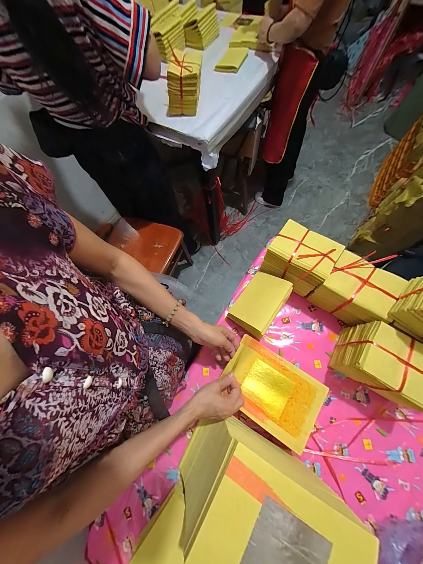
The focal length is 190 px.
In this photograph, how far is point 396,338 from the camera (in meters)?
0.411

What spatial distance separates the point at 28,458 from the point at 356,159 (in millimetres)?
2307

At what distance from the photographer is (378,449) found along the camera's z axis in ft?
1.539

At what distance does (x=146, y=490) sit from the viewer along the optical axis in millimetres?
470

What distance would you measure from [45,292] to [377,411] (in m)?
0.729

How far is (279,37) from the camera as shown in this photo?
0.804 m

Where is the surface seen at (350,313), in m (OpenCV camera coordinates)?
(0.367, 0.082, 0.512)

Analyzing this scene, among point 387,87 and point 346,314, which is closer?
point 346,314

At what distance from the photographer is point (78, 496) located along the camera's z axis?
26.9cm

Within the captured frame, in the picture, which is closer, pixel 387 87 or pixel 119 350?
pixel 119 350

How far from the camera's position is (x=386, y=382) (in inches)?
15.33

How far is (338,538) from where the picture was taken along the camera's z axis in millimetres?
271

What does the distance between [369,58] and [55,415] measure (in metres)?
2.863

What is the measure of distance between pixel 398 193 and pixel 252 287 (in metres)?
1.306

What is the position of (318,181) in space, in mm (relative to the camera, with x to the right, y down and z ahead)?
(893, -842, 1624)

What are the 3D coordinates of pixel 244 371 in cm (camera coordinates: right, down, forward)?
(8.1, 22.4, 48.4)

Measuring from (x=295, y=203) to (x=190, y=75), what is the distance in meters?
1.161

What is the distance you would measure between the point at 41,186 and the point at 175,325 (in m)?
0.319

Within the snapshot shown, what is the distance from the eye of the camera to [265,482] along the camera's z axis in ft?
0.968

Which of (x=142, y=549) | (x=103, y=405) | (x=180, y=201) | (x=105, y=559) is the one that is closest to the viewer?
(x=103, y=405)

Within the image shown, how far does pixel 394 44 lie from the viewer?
1.433 m

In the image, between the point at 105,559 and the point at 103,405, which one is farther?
the point at 105,559

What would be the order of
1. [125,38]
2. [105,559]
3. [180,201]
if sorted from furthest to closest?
[180,201], [125,38], [105,559]
